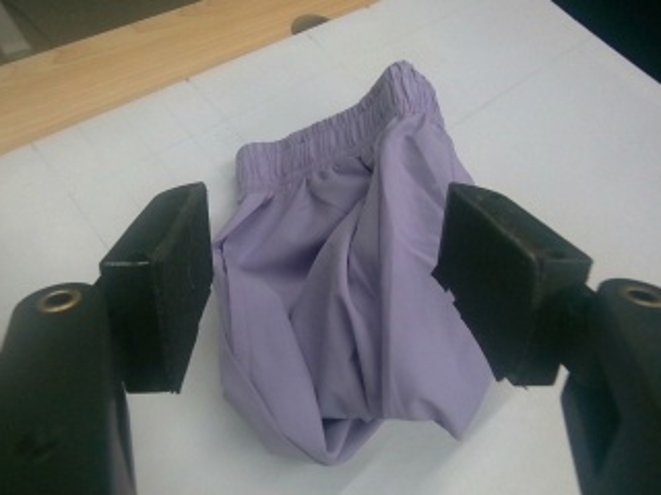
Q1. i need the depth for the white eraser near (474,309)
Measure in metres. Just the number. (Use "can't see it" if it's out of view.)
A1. can't see it

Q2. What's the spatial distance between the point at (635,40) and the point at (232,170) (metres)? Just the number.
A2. 0.528

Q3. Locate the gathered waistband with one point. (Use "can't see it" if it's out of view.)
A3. (352,118)

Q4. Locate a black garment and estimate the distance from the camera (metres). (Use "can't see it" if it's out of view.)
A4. can't see it

